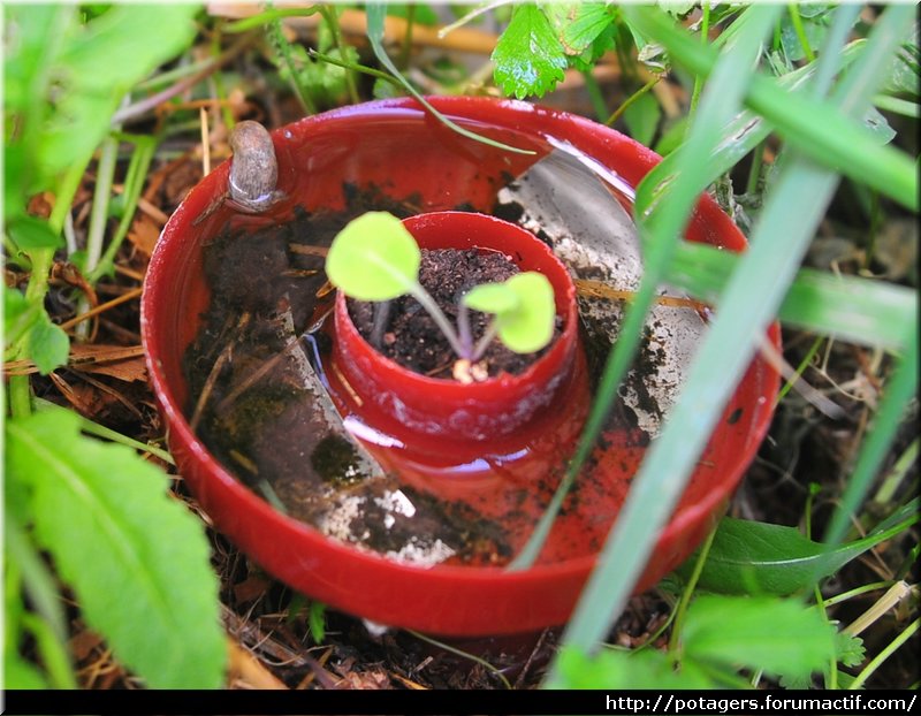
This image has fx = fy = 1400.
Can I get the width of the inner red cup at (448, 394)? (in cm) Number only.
2.8
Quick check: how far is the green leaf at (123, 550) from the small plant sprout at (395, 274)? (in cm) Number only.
4.2
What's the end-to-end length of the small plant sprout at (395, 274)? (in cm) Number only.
2.6
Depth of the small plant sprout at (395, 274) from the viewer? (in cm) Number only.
15.6
